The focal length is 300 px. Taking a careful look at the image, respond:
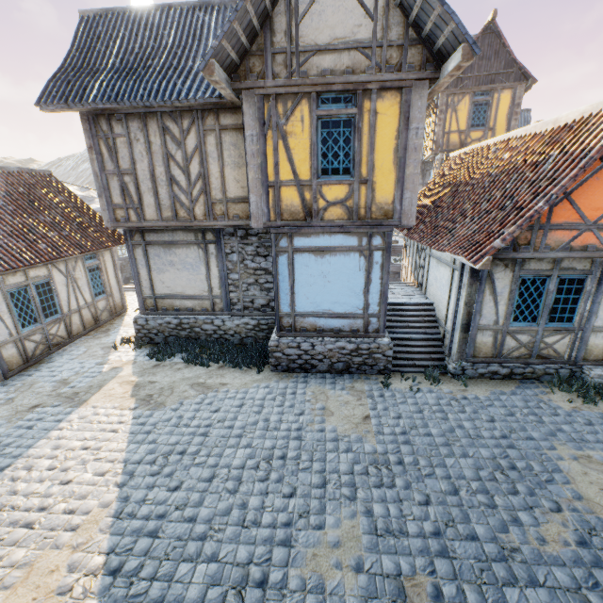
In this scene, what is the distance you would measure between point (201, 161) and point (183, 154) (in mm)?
508

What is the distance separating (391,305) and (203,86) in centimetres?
792

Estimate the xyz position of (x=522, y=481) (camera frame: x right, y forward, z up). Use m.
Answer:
(3.79, 5.18, -3.10)

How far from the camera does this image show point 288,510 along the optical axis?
15.8 feet

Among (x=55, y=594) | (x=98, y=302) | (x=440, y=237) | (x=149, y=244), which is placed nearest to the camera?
(x=55, y=594)

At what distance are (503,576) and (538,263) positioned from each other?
6306 mm

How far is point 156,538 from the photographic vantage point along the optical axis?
4441 millimetres

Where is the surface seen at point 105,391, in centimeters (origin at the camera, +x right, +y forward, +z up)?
(-517, 793, -237)

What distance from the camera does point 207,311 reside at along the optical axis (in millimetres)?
10180

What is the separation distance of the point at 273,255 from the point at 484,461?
6.23 meters

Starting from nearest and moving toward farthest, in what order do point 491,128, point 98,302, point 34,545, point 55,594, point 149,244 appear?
1. point 55,594
2. point 34,545
3. point 149,244
4. point 98,302
5. point 491,128

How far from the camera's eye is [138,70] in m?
7.86

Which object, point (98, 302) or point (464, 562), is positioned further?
point (98, 302)

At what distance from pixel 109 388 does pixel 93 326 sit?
4.92 metres

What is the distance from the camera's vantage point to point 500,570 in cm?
397

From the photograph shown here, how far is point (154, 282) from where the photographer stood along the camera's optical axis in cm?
998

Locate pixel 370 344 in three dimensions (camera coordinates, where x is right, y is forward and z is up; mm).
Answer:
(1868, 8133, -1156)

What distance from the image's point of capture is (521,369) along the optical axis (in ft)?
26.0

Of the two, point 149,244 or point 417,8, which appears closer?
point 417,8

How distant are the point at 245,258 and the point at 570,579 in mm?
9103

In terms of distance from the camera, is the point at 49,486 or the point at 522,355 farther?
the point at 522,355

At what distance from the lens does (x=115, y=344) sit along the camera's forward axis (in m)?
10.2

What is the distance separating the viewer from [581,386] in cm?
766
